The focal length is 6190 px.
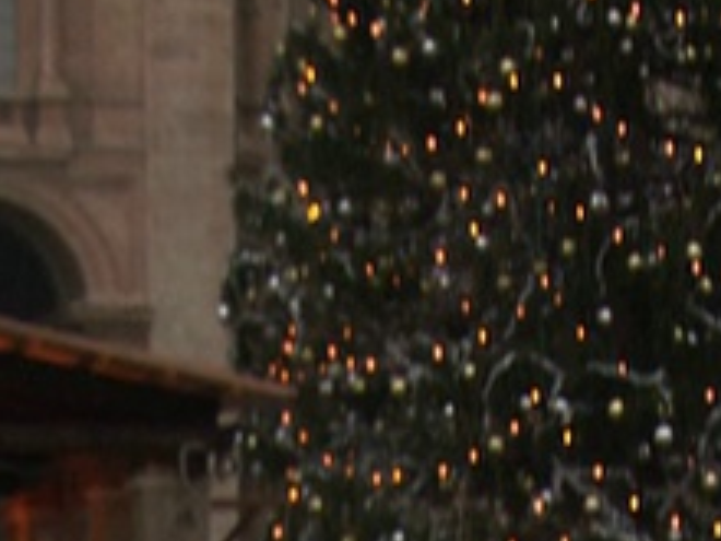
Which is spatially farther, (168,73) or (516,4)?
(168,73)

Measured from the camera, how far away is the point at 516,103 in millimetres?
31168

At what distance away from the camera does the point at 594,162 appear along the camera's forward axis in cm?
3108

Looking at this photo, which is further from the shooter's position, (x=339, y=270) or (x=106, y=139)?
(x=106, y=139)

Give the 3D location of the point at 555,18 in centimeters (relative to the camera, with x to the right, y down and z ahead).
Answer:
(98, -126, 3104)

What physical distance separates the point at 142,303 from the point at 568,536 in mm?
34552

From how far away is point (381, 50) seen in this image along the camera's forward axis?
31373 millimetres

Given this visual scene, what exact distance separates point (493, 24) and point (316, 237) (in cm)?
148

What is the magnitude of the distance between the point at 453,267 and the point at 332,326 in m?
0.84

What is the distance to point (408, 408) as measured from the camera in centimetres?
3129

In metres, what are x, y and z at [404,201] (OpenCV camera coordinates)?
(0.23, -0.35, 31.56)

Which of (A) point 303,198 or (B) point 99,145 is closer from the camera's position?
(A) point 303,198

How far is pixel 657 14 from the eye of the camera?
102ft

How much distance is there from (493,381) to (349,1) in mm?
2188

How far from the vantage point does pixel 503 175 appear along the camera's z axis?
31290mm

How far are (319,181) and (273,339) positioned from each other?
930mm

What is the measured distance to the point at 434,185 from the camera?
103 ft

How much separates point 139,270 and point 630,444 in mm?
34880

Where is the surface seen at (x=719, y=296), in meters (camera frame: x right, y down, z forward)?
(1.79, 0.13, 30.92)

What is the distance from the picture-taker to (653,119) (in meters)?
31.3

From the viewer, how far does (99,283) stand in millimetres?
65493
